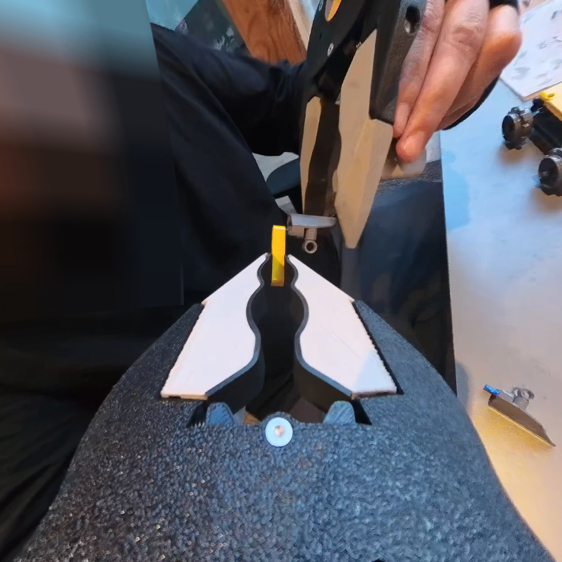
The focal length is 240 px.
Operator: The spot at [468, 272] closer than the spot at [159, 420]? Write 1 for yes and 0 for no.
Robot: 0
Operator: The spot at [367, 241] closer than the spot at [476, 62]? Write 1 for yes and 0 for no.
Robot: 0
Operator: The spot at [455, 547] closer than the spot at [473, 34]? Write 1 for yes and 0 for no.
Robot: 1
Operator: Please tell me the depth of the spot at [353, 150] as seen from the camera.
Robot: In camera coordinates, the spot at [353, 150] has a depth of 4.9 in.
